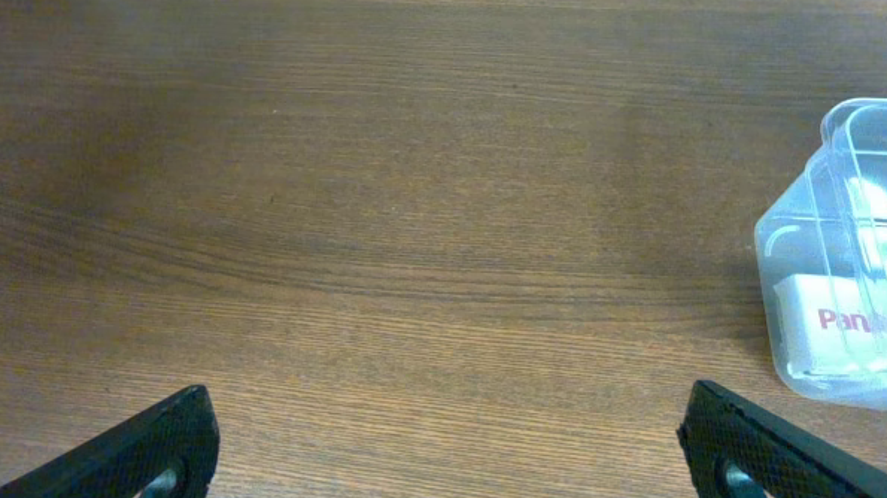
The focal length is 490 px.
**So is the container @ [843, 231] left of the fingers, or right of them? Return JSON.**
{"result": "right"}

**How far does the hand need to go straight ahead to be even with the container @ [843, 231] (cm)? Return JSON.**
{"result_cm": 12.1}

